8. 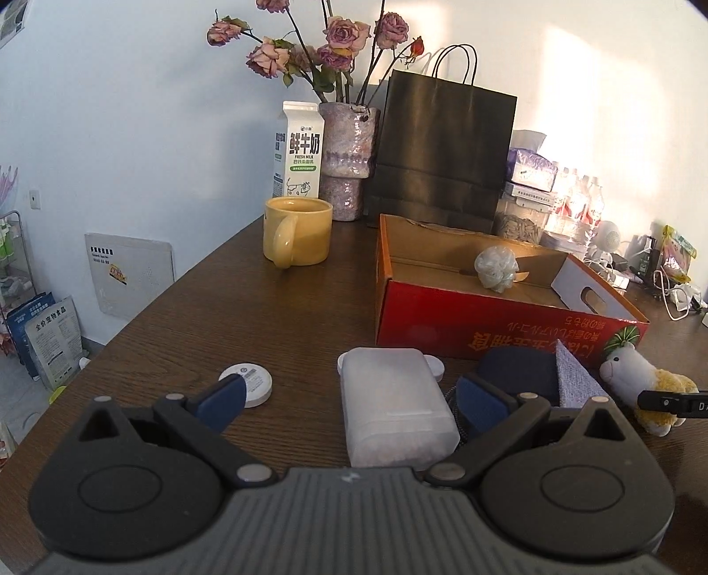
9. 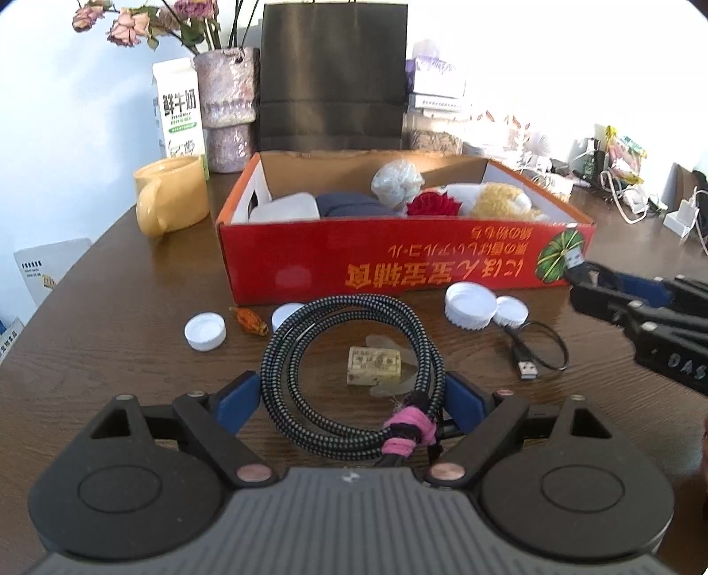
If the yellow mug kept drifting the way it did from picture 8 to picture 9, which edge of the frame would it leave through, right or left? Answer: Left
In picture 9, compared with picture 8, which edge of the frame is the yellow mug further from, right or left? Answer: Right
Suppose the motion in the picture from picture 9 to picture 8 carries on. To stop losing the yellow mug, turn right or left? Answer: Right
